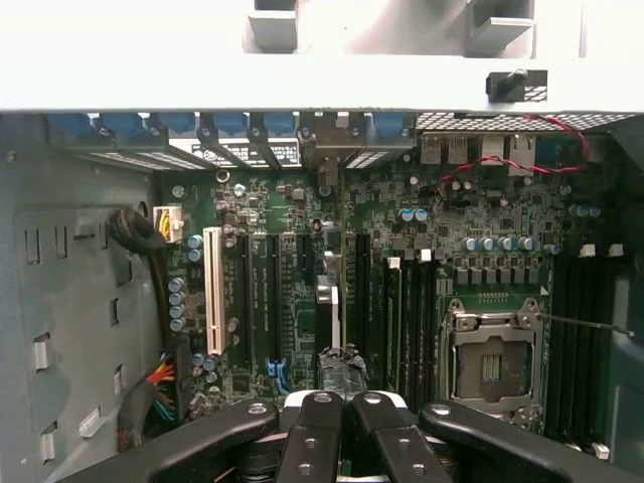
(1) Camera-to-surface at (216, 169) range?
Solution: Approximately 26.8 centimeters
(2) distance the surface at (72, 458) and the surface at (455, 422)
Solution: Approximately 17.4 centimeters
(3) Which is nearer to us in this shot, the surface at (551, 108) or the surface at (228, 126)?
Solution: The surface at (551, 108)
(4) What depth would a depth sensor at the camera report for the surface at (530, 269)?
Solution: Approximately 28.1 centimeters
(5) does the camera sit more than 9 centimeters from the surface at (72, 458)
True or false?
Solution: True
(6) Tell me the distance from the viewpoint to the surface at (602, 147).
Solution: Approximately 25.2 centimeters
